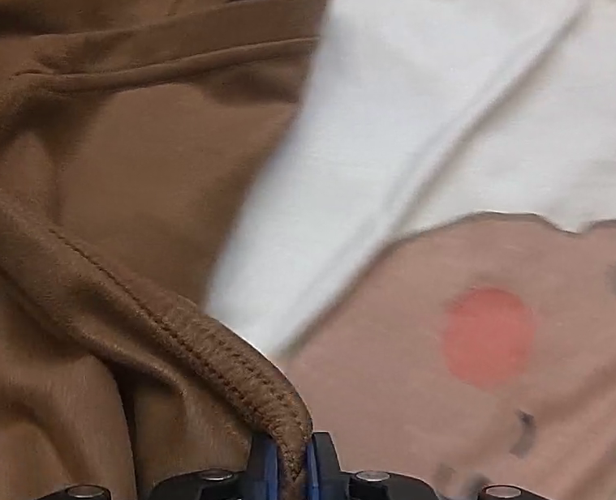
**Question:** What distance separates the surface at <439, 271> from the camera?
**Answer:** 9.0 in.

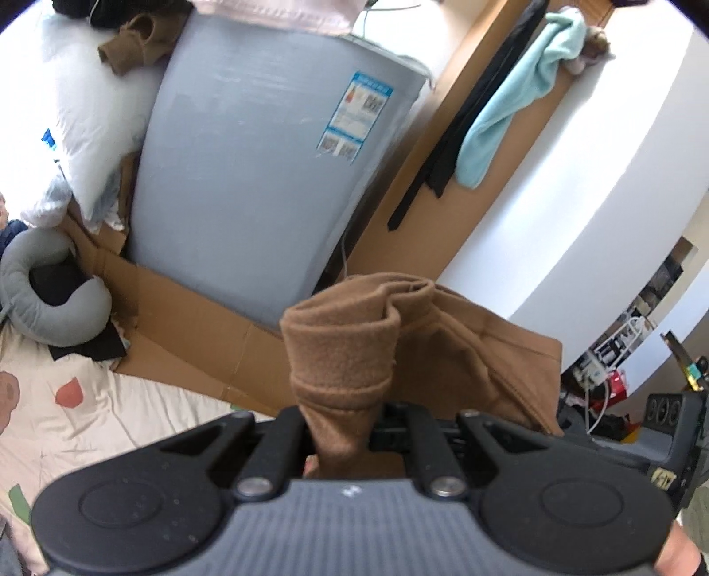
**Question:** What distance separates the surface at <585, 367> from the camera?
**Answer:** 29.2 in.

